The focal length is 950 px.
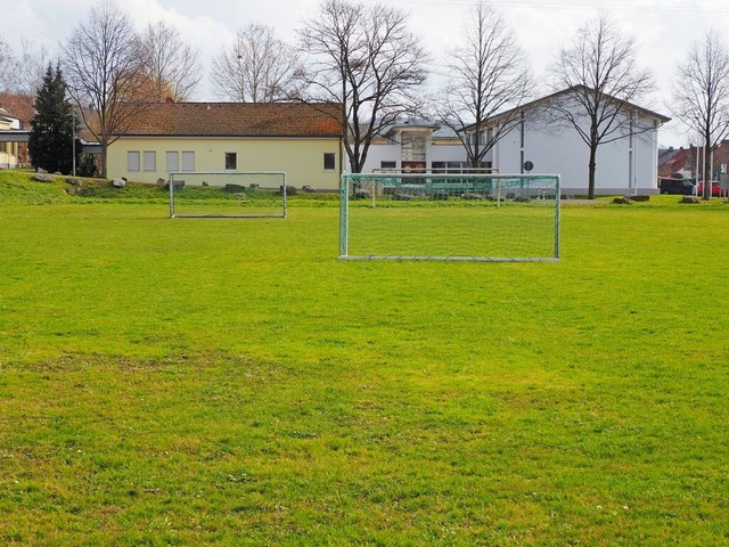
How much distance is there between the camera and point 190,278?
15.8 metres

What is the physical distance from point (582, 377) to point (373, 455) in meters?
3.06

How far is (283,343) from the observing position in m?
10.2

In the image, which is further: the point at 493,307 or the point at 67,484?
the point at 493,307

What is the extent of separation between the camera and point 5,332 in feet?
35.2

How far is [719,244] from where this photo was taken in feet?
76.6

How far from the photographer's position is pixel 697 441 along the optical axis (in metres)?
6.49

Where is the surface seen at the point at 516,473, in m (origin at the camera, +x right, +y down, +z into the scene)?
(0.93, 1.22, 5.84)

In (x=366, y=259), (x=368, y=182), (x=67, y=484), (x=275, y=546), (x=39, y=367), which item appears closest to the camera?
(x=275, y=546)

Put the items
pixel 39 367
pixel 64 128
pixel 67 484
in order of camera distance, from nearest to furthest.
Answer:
pixel 67 484
pixel 39 367
pixel 64 128

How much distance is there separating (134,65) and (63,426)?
60.4 meters

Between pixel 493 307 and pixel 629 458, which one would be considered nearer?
pixel 629 458

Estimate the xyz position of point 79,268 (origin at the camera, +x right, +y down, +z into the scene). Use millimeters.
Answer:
(-5141, -92, 17188)

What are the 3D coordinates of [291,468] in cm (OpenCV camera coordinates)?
(-46, 121, 591)

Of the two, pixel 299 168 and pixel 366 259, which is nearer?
pixel 366 259

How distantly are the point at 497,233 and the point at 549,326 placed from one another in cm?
1485

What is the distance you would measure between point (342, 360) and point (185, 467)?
138 inches

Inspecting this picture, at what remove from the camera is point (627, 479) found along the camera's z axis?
572 cm

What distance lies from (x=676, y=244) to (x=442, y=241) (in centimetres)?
574

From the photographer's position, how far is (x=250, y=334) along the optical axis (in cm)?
1077

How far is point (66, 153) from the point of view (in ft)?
199

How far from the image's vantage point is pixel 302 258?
19.5 metres

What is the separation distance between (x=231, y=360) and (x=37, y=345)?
2.19 metres
